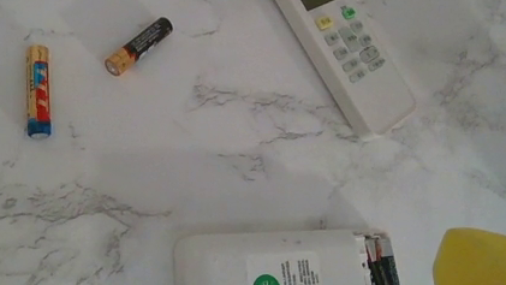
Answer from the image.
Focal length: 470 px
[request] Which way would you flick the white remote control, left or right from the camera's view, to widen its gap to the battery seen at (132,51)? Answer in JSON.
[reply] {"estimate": "right"}
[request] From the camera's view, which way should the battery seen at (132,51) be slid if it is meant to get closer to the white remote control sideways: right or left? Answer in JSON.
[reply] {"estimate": "right"}
